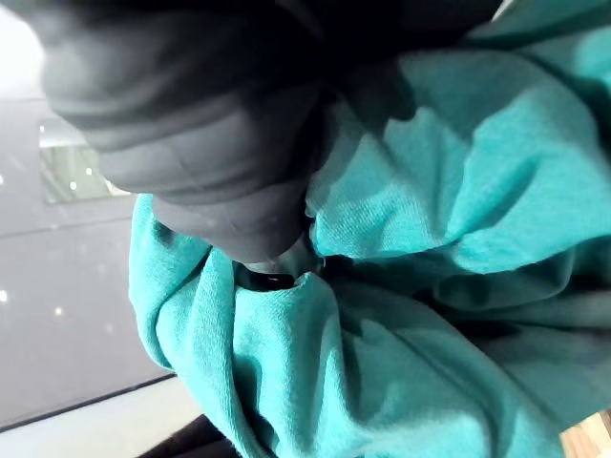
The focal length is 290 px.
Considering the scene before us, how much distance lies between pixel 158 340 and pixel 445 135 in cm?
9.6

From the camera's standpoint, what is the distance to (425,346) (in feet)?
0.258

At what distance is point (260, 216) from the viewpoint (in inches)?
2.51

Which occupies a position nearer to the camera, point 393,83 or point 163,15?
point 163,15

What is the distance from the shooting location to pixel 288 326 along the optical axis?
0.068 metres

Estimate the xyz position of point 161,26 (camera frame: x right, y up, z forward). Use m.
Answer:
(-0.020, 0.032, 0.043)

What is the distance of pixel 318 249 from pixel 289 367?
29mm

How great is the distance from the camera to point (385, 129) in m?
0.065

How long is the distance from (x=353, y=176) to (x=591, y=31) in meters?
0.056

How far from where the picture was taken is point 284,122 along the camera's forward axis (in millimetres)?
57

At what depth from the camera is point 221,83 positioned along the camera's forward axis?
5.0 centimetres

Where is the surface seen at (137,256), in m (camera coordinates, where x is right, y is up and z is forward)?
(-0.048, -0.005, 0.086)

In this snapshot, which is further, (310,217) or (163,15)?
(310,217)

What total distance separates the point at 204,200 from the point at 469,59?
0.211 ft

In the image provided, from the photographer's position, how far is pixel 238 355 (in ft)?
0.246

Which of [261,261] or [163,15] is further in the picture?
[261,261]

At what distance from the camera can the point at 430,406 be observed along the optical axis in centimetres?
6.7

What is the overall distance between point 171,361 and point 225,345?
0.022m

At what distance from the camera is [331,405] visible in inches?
2.69

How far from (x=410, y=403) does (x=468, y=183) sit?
52 millimetres

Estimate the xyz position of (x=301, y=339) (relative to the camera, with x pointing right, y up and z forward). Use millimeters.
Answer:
(1, -24, 69)
